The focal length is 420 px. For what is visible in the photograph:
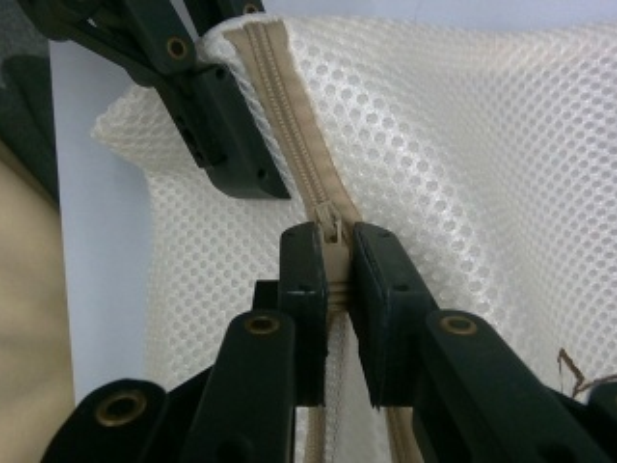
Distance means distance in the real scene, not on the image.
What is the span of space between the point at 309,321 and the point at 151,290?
11.4 centimetres

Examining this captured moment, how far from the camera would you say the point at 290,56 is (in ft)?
0.330

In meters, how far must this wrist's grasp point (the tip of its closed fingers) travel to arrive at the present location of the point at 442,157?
0.041

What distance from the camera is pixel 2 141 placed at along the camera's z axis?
0.236 meters

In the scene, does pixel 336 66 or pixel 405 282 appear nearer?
pixel 405 282

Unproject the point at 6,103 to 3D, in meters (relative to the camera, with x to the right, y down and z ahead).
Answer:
(-0.182, -0.077, 0.245)

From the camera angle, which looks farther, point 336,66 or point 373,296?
point 336,66

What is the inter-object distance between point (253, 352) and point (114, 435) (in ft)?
0.071

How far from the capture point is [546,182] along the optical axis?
0.581 ft

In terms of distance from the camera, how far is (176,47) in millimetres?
109

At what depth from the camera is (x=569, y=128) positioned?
173mm

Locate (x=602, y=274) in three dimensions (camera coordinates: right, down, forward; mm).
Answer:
(119, 18, 171)

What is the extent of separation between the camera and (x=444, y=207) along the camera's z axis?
11.0 centimetres

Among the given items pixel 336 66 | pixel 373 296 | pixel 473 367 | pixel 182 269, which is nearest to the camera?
pixel 473 367

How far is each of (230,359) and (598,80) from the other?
184 millimetres

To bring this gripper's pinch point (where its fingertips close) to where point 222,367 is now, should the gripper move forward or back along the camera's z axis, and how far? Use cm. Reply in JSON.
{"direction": "back", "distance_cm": 5.1}

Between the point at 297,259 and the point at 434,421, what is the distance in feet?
0.131

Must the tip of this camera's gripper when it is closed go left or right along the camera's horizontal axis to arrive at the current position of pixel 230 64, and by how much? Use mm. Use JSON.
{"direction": "left", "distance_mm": 26}

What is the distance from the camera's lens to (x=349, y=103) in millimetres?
104

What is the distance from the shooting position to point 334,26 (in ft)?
0.362

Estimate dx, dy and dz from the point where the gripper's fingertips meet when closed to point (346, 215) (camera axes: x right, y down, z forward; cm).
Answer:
(0.4, -1.3, 0.2)

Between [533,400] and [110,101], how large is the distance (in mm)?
196

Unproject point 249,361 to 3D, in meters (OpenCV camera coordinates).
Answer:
(-0.009, 0.020, 0.062)

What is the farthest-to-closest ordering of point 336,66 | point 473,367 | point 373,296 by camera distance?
point 336,66
point 373,296
point 473,367

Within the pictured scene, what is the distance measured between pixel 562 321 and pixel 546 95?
9.3cm

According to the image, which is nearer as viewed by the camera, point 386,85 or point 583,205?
point 386,85

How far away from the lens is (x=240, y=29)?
10.4cm
